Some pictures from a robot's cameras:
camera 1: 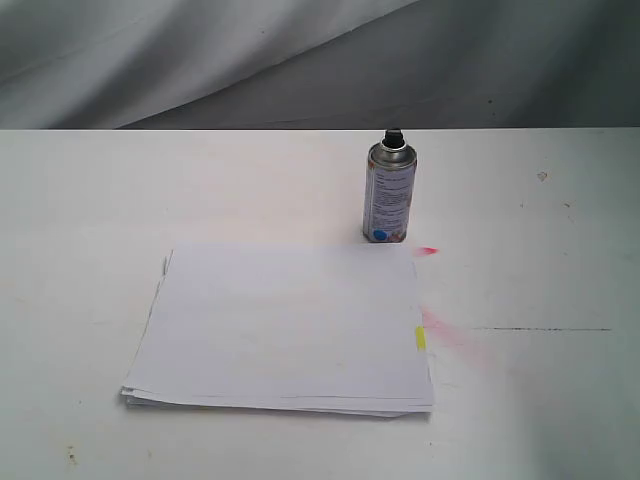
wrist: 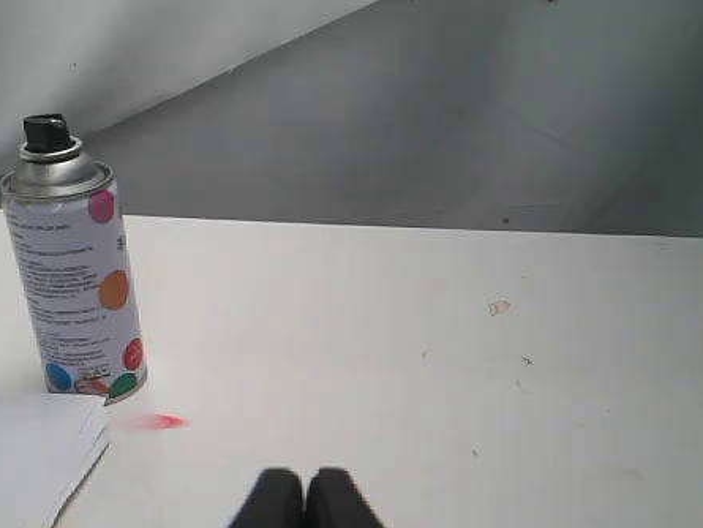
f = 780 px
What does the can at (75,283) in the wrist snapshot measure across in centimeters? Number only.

5.8

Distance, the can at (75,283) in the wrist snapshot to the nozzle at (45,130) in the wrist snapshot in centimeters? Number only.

8.0

